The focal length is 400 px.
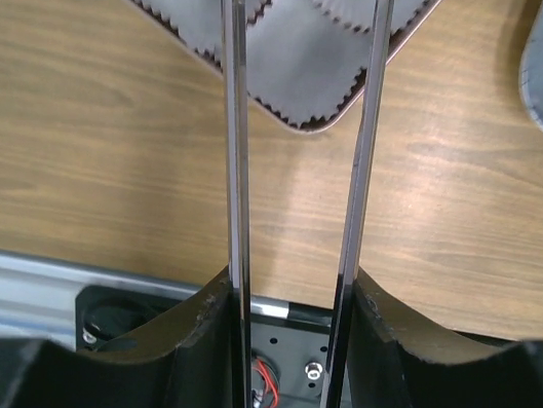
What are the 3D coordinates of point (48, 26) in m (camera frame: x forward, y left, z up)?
(0.238, 0.126, 0.101)

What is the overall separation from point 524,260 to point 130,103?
293 millimetres

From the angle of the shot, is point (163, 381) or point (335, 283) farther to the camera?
point (335, 283)

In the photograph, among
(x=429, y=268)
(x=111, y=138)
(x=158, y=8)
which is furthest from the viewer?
(x=429, y=268)

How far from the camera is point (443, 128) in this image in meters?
0.248

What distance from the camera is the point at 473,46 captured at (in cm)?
22.9

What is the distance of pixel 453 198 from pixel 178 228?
0.628ft

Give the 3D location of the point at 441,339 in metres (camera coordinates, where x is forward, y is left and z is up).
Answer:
(0.074, -0.033, -0.026)

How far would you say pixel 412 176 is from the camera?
0.262 m

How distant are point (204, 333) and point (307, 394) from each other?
0.287 m

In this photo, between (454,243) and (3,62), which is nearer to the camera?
(3,62)

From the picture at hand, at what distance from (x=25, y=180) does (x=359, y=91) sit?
22.5 centimetres

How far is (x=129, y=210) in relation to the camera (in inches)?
11.08

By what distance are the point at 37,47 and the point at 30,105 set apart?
0.035m

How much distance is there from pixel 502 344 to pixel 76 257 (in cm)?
34.2

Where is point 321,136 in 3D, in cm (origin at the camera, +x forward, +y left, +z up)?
(25.5, -3.2, 4.3)

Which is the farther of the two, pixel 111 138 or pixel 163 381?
pixel 111 138

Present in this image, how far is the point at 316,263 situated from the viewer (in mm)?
292

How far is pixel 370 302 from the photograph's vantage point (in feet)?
0.328

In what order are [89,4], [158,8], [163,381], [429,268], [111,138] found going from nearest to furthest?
[163,381]
[158,8]
[89,4]
[111,138]
[429,268]

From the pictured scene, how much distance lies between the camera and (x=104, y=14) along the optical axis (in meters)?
0.234

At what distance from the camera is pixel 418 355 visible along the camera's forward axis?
6.0 centimetres

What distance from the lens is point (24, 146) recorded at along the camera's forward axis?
26.7cm
